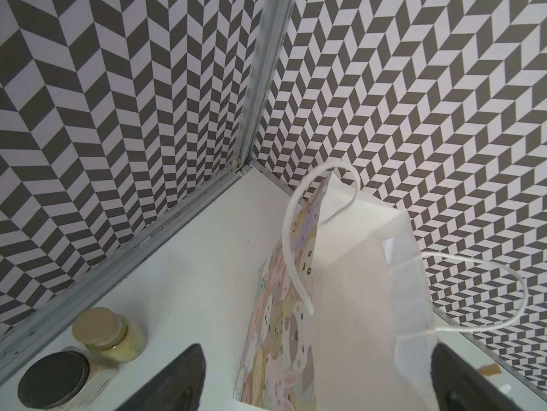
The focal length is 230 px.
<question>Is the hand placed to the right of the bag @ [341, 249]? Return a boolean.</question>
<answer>False</answer>
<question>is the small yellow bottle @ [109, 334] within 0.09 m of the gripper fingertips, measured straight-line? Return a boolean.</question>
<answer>False</answer>
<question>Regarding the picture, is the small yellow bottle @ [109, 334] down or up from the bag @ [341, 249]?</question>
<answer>Down.</answer>
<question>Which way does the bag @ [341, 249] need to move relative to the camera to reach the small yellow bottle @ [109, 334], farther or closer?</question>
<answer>Closer.</answer>
